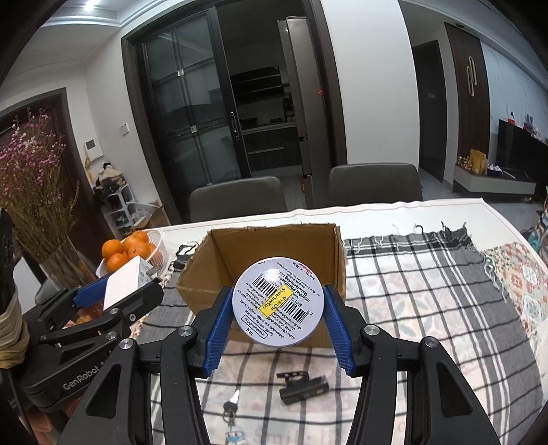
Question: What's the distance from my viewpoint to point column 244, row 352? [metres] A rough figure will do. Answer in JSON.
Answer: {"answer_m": 0.32}

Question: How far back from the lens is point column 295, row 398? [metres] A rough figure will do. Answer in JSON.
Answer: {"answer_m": 0.23}

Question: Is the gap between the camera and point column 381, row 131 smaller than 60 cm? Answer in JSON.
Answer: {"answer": false}

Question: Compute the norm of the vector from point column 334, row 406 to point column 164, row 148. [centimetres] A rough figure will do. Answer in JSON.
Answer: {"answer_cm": 192}

